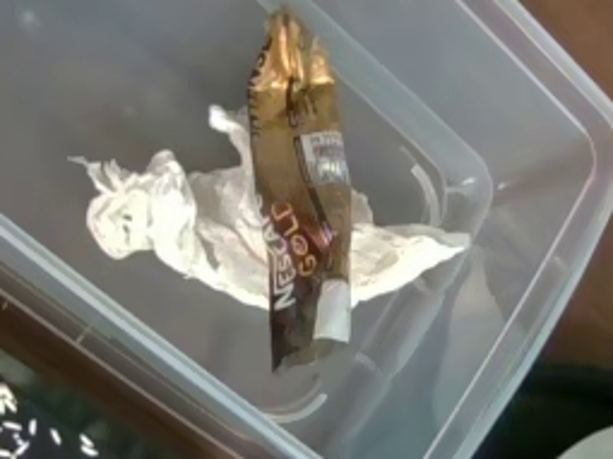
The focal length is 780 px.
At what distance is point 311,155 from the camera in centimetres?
32.1

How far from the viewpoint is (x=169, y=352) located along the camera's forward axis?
0.743ft

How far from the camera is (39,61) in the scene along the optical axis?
0.333 meters

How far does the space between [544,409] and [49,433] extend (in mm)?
235

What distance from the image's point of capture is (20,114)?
0.325 metres

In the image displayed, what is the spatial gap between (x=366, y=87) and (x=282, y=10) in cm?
5.7

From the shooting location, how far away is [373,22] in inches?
14.22

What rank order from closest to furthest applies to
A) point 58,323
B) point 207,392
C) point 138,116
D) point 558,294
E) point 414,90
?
1. point 207,392
2. point 558,294
3. point 58,323
4. point 138,116
5. point 414,90

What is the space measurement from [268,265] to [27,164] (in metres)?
0.105

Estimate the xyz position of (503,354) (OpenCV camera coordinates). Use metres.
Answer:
(0.070, 0.044, 0.272)

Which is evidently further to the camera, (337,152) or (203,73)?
(203,73)

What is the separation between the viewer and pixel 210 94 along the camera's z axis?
0.357 m

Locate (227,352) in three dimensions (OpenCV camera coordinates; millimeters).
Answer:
(-33, 52, 332)

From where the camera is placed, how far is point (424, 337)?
0.353 metres

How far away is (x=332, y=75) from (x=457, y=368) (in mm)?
143

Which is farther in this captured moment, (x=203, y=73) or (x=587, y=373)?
(x=587, y=373)

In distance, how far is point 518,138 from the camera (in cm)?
35.0

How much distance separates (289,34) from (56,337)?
0.526ft

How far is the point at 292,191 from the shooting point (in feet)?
0.996

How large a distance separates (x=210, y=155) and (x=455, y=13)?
0.390 feet

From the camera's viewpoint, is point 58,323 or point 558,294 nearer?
point 558,294

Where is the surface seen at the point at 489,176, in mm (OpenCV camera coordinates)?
(90, -26, 384)

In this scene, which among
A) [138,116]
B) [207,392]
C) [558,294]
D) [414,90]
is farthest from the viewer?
[414,90]
